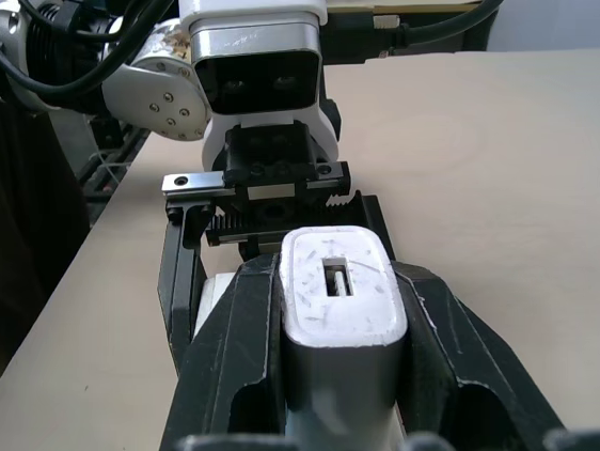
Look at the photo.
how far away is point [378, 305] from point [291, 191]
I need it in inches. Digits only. 3.7
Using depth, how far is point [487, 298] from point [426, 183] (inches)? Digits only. 4.4
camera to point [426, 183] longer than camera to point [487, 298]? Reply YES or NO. YES
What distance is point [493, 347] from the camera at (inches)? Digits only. 2.5
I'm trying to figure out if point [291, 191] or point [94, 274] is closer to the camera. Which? point [291, 191]
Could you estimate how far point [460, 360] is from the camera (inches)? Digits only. 2.4
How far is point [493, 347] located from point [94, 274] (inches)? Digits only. 7.7
